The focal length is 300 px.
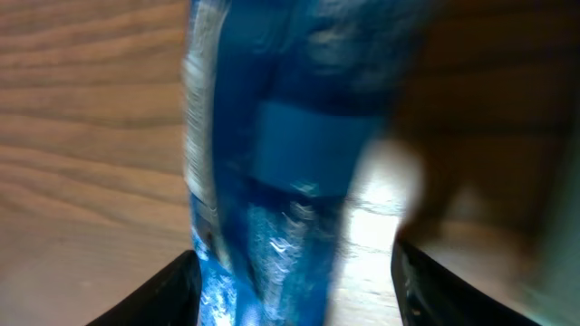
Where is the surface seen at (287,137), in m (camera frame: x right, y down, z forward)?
(0.000, -0.007, 0.090)

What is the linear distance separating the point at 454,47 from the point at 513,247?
0.196 feet

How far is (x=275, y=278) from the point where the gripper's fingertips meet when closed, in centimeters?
1.9

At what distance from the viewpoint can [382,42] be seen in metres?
0.073

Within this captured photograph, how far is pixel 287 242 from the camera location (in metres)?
0.104

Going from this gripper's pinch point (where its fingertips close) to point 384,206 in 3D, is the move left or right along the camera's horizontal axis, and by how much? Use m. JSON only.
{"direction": "right", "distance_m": 0.031}

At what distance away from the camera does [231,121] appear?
0.093 meters

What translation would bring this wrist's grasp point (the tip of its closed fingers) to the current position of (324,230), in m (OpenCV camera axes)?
(0.013, -0.011, 0.007)

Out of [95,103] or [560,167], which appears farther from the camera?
[95,103]

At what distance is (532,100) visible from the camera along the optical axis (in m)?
0.068

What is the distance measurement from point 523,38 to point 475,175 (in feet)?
0.112

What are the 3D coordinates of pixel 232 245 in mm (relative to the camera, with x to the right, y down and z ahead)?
(-21, 32, 110)

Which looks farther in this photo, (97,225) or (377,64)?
(97,225)

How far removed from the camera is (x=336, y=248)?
0.347 feet

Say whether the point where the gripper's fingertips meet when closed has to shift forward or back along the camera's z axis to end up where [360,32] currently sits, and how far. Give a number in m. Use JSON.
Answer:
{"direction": "back", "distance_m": 0.022}

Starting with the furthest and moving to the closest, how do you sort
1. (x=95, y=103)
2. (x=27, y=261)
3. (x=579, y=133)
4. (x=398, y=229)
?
1. (x=27, y=261)
2. (x=95, y=103)
3. (x=398, y=229)
4. (x=579, y=133)

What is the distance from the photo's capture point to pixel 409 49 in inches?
2.81

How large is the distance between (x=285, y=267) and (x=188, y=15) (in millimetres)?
90

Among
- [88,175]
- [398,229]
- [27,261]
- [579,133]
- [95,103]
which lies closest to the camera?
[579,133]

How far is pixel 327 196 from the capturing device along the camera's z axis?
95 mm

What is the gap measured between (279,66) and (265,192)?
0.041m

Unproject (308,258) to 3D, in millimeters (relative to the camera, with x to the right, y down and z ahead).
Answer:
(8, 35, 107)

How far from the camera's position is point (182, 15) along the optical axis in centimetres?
8.7

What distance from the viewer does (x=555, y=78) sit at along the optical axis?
0.064 meters

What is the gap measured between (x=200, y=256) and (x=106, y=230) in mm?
70

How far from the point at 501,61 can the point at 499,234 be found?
4.9 centimetres

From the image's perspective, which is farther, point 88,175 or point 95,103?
point 88,175
